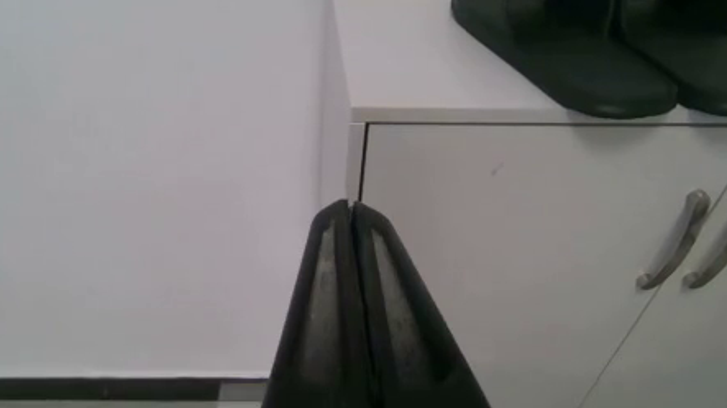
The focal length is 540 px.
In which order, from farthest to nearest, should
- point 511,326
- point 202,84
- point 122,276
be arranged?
1. point 122,276
2. point 202,84
3. point 511,326

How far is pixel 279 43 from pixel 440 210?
28.4 centimetres

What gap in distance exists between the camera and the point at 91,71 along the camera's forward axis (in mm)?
522

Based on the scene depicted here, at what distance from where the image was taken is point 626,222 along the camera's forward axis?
36.2 cm

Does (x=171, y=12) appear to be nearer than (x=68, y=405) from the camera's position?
Yes

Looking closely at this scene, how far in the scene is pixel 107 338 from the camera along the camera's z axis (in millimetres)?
758

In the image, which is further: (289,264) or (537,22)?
(289,264)

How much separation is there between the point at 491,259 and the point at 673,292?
15.5 centimetres

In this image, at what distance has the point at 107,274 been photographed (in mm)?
680

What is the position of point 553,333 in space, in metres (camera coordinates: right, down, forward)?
(0.148, 0.102, 0.429)

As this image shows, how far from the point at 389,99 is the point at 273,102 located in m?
0.296

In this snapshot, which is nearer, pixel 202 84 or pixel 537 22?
pixel 537 22

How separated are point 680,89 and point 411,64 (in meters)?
0.146

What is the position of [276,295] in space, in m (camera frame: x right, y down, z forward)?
(-0.122, 0.128, 0.730)

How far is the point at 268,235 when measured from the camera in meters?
0.665

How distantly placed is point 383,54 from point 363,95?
2.25 inches

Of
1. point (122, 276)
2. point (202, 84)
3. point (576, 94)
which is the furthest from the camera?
point (122, 276)

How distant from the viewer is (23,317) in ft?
2.331

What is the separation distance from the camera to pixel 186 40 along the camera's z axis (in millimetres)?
520

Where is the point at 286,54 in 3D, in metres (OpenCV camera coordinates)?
(-0.078, -0.147, 0.533)

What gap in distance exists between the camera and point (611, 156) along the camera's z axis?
326 millimetres

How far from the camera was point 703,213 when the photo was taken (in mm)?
358

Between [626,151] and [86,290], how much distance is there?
663mm
